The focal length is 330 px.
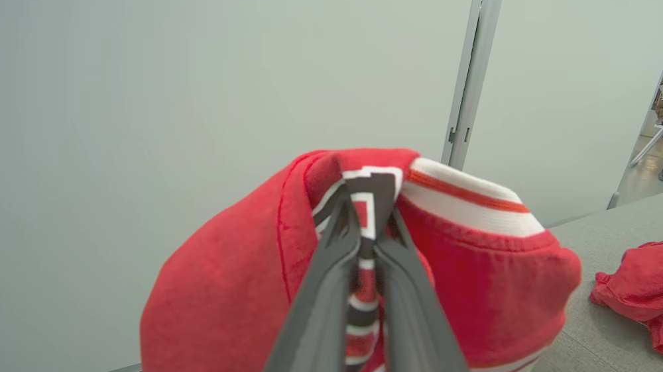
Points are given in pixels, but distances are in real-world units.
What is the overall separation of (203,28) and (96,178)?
251 millimetres

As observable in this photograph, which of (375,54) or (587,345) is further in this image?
(375,54)

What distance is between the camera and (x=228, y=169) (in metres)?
0.531

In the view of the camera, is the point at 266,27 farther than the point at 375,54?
No

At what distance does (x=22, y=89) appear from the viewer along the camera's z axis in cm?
38.5

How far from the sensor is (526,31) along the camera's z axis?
69.0 centimetres

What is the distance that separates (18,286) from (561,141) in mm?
1242

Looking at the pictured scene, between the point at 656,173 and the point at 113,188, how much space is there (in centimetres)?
358.1

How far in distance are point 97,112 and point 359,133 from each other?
400 millimetres

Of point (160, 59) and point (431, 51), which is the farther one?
point (431, 51)

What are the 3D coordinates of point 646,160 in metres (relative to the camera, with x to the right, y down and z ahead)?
(2.800, -0.225, 2.584)

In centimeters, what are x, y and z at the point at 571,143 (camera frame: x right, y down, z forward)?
(74.4, -13.3, 93.4)

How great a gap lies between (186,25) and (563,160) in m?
1.067

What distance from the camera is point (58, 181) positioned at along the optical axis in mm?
439

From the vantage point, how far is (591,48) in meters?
0.803

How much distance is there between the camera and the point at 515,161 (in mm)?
853

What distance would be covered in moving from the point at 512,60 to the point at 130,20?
2.420ft

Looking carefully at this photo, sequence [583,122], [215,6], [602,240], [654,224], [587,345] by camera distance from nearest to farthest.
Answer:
[587,345] < [215,6] < [602,240] < [654,224] < [583,122]

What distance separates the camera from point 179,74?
1.475ft

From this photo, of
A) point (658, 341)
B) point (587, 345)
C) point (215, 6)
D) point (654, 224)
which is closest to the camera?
point (658, 341)

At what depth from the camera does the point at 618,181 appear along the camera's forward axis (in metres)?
1.175

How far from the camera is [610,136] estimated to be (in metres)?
1.018

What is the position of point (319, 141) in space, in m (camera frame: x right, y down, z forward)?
(-0.019, -0.081, 0.583)
